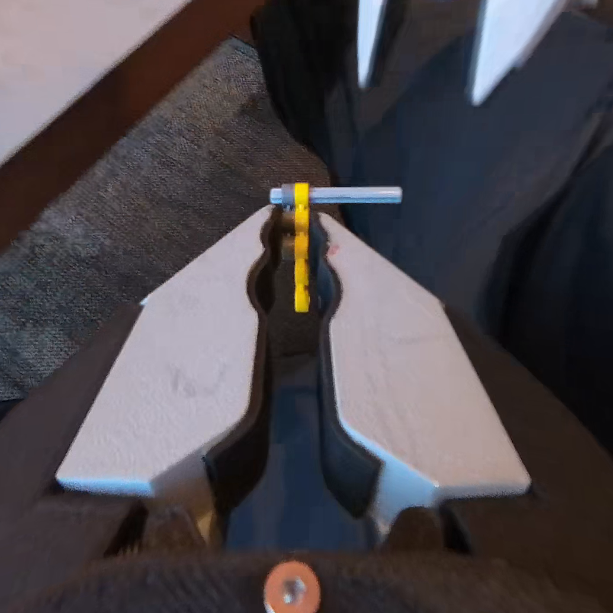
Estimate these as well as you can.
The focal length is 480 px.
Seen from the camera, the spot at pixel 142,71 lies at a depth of 7 inches.
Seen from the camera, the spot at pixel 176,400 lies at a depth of 3 inches.
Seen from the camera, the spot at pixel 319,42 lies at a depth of 12 inches.
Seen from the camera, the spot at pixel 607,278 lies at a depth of 6 inches.
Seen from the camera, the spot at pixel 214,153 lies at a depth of 37 inches.
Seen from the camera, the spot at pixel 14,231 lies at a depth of 7 inches.
